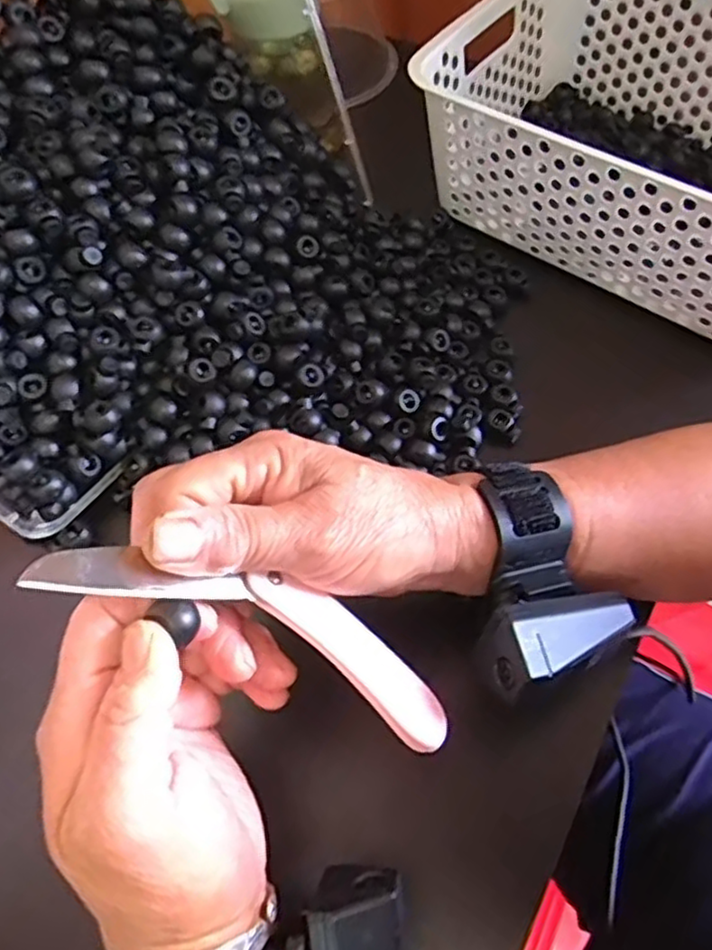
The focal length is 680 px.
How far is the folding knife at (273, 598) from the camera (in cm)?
23.6
